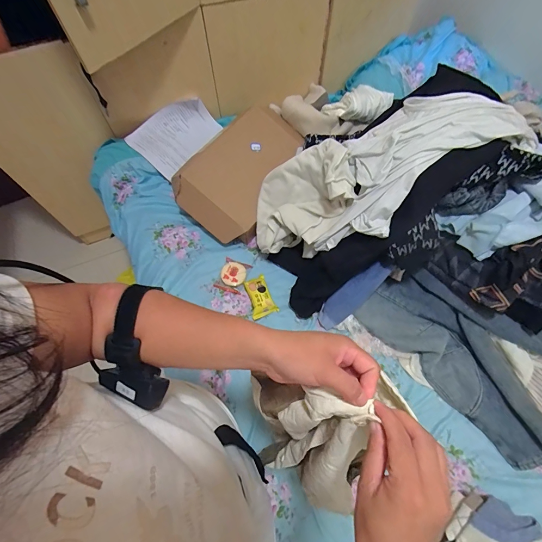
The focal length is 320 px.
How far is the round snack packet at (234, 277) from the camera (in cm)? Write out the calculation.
Edge pixels: (239, 261), (225, 291)
True span ≈ 9.7 cm
Apparent span = √((239 − 225)² + (291 − 261)²) = 33 px
Depth = focal length × true span ÷ apparent span = 320 × 9.7 ÷ 33 = 94.1 cm
